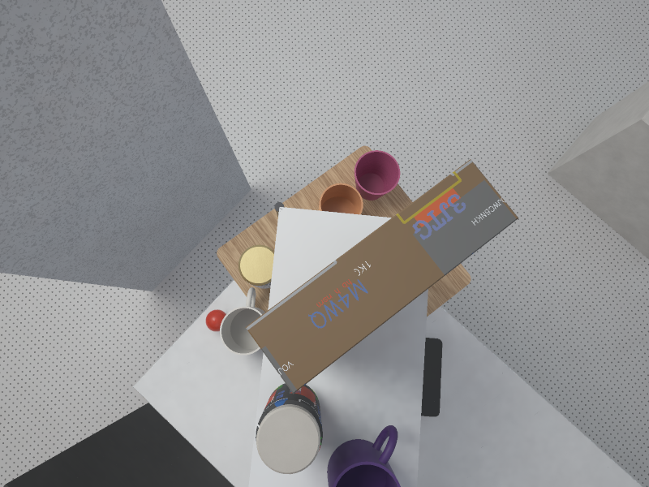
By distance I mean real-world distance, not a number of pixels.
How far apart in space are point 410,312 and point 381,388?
10.4cm

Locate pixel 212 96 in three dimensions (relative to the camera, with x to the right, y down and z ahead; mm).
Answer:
(-459, -598, 1833)

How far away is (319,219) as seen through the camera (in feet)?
1.999

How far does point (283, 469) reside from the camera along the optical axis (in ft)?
1.390

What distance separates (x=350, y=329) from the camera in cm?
28.0

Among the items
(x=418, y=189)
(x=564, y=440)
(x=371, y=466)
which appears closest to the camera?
(x=371, y=466)

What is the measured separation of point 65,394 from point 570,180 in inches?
81.75

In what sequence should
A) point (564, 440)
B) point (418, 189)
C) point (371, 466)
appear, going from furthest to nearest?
point (418, 189)
point (564, 440)
point (371, 466)

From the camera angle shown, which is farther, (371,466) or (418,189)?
(418,189)

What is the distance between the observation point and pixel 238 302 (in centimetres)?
90.1

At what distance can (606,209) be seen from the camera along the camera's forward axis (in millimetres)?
1735

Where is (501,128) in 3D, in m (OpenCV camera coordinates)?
(0.733, -0.475, 1.855)

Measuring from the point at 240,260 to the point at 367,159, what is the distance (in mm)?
315

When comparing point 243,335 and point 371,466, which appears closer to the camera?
point 371,466

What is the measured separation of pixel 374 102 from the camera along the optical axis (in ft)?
6.080

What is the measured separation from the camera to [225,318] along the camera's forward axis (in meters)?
0.801

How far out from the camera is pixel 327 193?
87.6cm

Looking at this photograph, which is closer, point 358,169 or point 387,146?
point 358,169

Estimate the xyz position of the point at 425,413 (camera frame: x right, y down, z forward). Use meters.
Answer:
(0.197, 0.331, 0.873)

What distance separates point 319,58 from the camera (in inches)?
73.80

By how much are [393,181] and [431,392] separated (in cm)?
41.9

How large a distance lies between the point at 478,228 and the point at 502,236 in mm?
1613

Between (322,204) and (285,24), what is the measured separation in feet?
4.246
